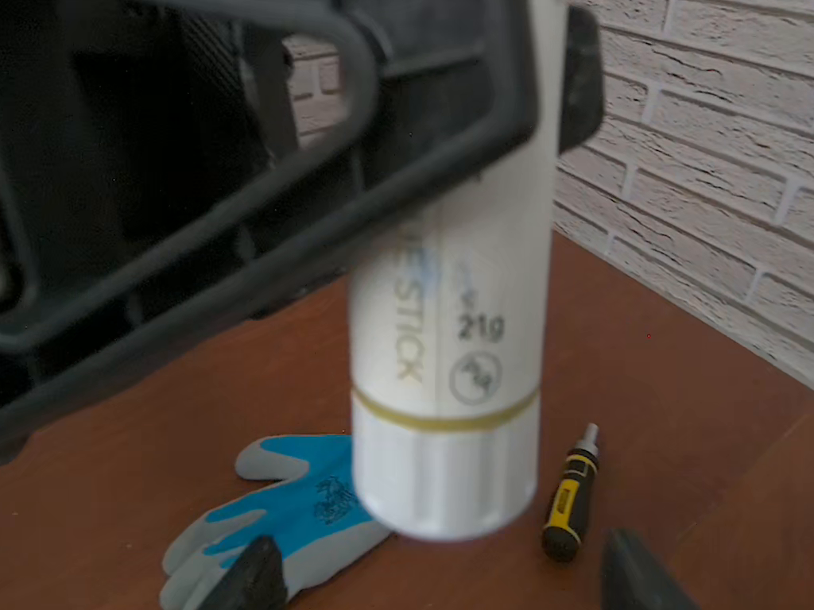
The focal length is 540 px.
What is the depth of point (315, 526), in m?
0.377
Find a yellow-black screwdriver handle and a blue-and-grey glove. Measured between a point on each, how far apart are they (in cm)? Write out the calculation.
Yellow-black screwdriver handle: at (565, 526), depth ≈ 36.9 cm
Blue-and-grey glove: at (311, 513), depth ≈ 38.7 cm
Gap across the image ≈ 17.9 cm
Depth gap = 38.7 − 36.9 = 1.8 cm
Straight-line distance = √(gap across the image² + depth gap²) = √(17.9² + 1.8²) = 18.0 cm
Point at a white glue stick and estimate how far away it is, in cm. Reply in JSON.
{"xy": [449, 288], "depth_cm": 5.5}
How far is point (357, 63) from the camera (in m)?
0.044
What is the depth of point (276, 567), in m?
0.089
